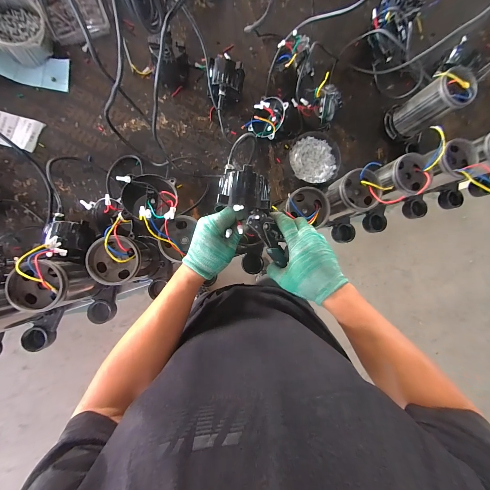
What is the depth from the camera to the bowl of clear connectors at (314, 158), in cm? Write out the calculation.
Edges: (314, 131), (314, 185)
Physical span parallel to the image plane: about 15.1 cm
Span in pixels = 185 - 131 = 54 px
Focal length: about 230 px
Distance = focal length * physical span / span in pixels = 230 * 15.1 / 54 = 64.3 cm
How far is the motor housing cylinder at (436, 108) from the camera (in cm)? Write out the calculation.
Edges: (387, 134), (475, 76)
Physical span parallel to the image plane: about 28.6 cm
Span in pixels = sqrt((475 - 387)^2 + (134 - 76)^2) = 105 px
Distance = focal length * physical span / span in pixels = 230 * 28.6 / 105 = 62.6 cm
